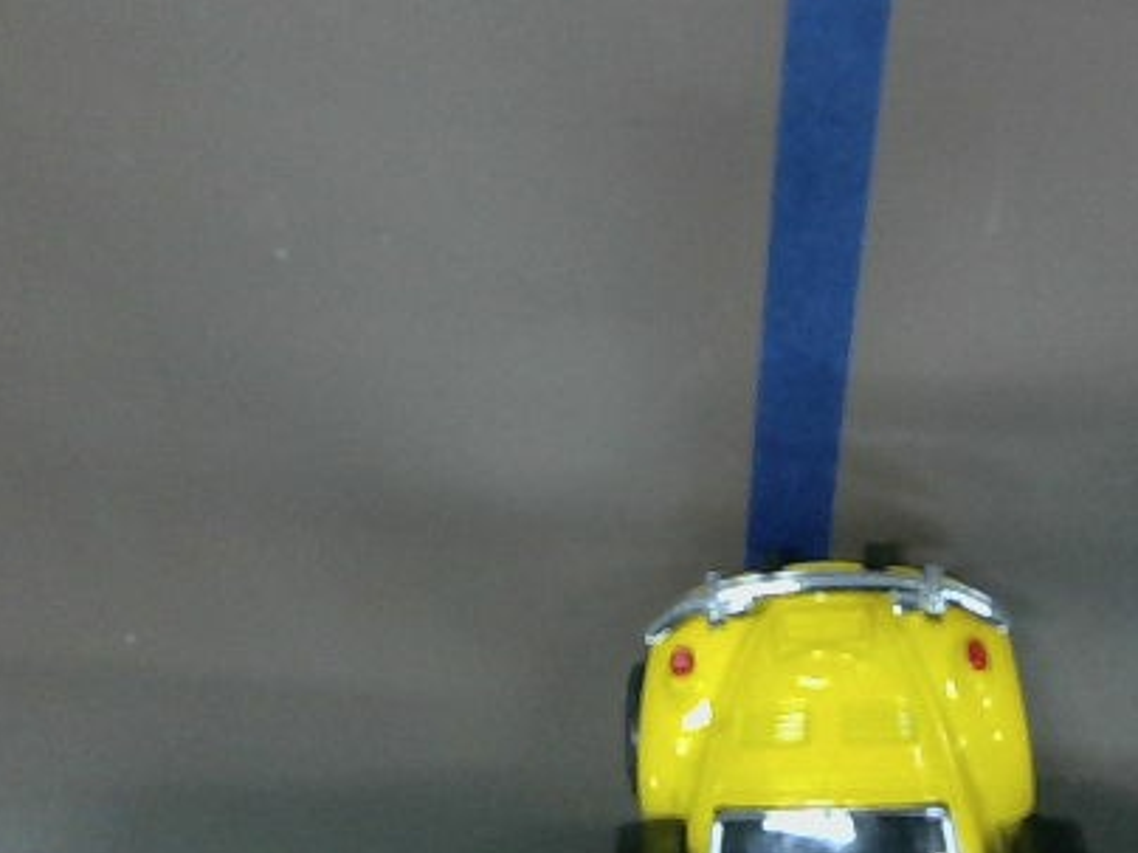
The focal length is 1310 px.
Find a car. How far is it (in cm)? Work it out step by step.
Position in the image: (829, 736)
Opposite edges: (677, 830), (1015, 830)
Apparent span = 1015 - 677 = 338 px
Physical span ≈ 3.7 cm
Depth = focal length * physical span / apparent span = 1310 * 3.7 / 338 = 14.3 cm
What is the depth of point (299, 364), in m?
0.151
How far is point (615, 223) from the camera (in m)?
0.141
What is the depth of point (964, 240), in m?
0.140
